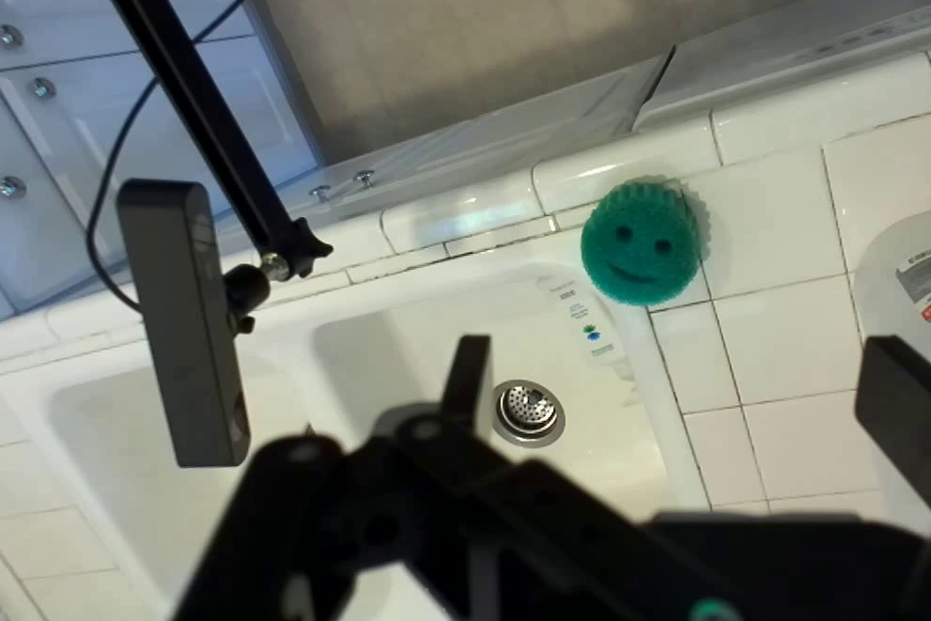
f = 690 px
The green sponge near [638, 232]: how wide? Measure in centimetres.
That'd be about 9.4 centimetres.
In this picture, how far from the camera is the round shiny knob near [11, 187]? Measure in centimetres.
Looks like 91.0 centimetres.
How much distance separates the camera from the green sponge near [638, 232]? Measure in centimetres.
Approximately 55.3 centimetres.
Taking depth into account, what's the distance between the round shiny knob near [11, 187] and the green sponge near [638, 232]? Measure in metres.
My estimate is 0.865 metres.
